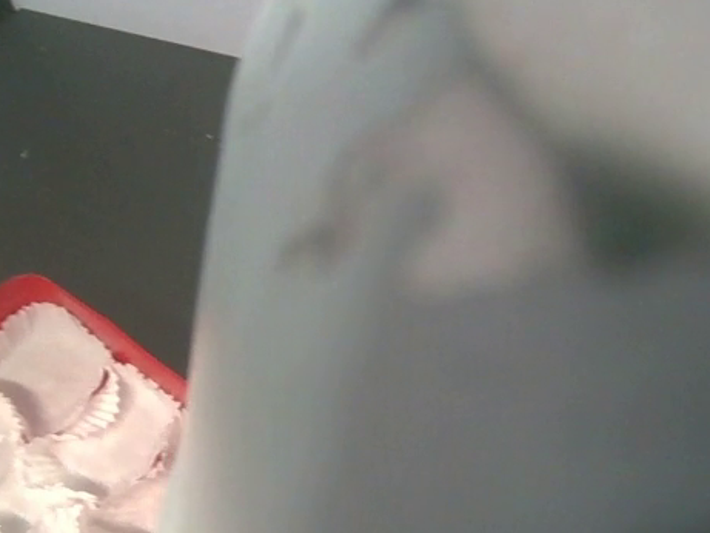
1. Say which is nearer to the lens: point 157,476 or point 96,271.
Point 157,476.
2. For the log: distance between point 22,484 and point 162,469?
About 2.8 in.
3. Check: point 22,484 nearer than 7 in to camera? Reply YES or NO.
NO.
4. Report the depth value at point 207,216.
About 18.3 in.
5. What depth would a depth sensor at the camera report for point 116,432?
About 13.1 in.
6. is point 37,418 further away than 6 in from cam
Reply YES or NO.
YES.
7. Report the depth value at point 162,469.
About 12.6 in.
